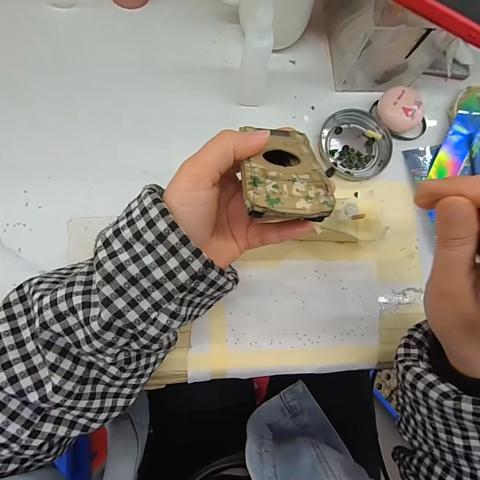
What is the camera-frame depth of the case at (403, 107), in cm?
29.1
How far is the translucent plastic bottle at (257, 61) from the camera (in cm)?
25.5
